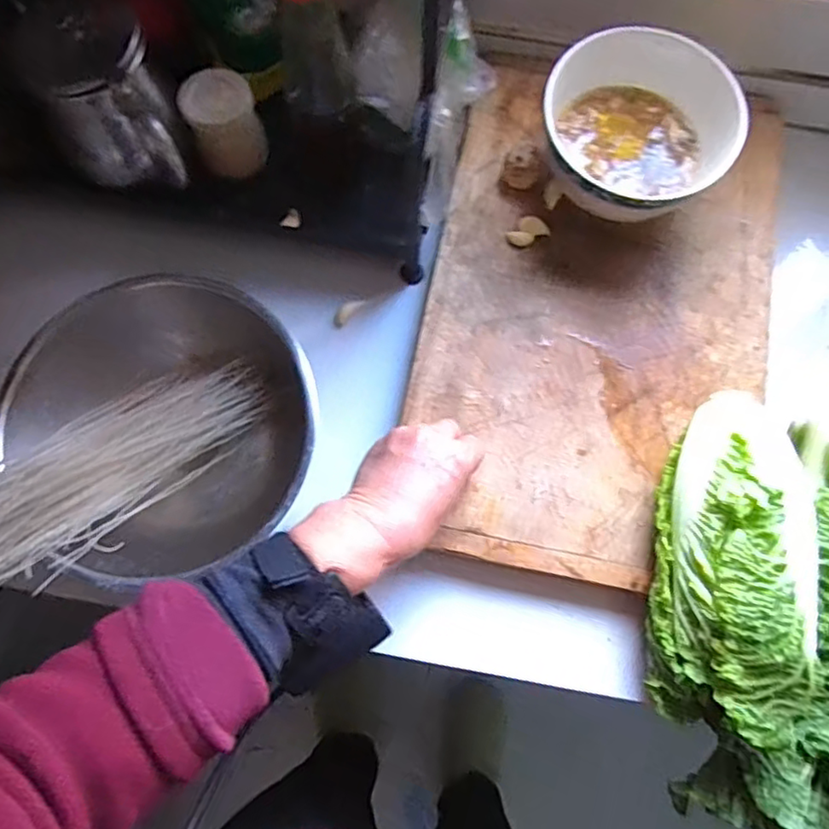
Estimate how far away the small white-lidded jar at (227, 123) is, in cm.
48.8
